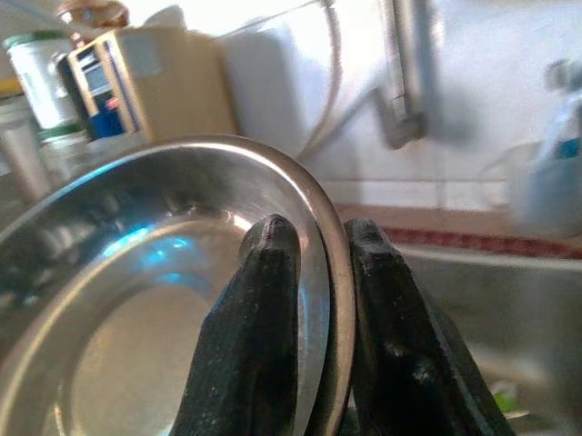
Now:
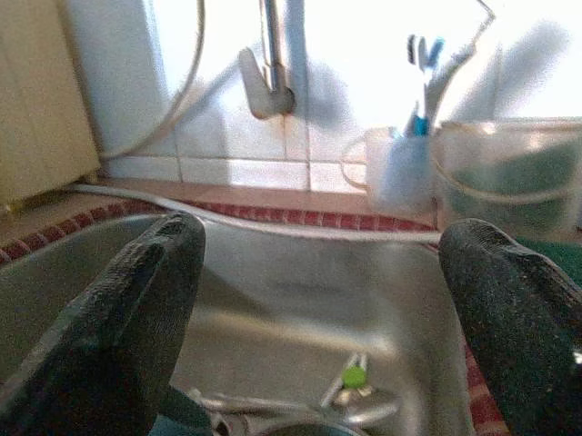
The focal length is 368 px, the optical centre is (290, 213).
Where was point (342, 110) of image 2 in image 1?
[475, 131]
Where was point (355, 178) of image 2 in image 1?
[491, 197]
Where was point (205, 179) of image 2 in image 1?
[339, 200]
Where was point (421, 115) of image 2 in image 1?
[568, 138]
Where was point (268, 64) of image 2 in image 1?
[398, 96]
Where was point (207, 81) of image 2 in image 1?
[340, 114]
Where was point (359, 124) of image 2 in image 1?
[495, 144]
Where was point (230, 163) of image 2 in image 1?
[362, 184]
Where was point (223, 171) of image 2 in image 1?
[355, 191]
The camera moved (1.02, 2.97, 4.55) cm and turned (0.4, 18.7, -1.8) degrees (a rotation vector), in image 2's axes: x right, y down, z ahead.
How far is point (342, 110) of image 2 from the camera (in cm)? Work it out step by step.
Same point in image 1: (475, 131)
Lens distortion: small
Corrected for the turn = (475, 131) rotated by (-0.4, -18.7, 1.8) degrees = (344, 145)
Shift in y = 145 - 110 = 35 px
Pixels from centre = 145 - 213 = -68 px
Depth = (focal length * move down - pixels from centre * move ahead) / shift = (368 * 2.97 - (-68) * 4.55) / 35 = (1092.96 - (-309.4)) / 35 = 1402.36 / 35 = 40.1 cm
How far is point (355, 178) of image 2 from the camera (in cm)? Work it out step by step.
Same point in image 1: (491, 197)
Lens distortion: small
Corrected for the turn = (491, 197) rotated by (-0.4, -18.7, 1.8) degrees = (355, 205)
Shift in y = 205 - 178 = 27 px
Pixels from centre = 205 - 213 = -8 px
Depth = (focal length * move down - pixels from centre * move ahead) / shift = (368 * 2.97 - (-8) * 4.55) / 27 = (1092.96 - (-36.4)) / 27 = 1129.36 / 27 = 41.8 cm
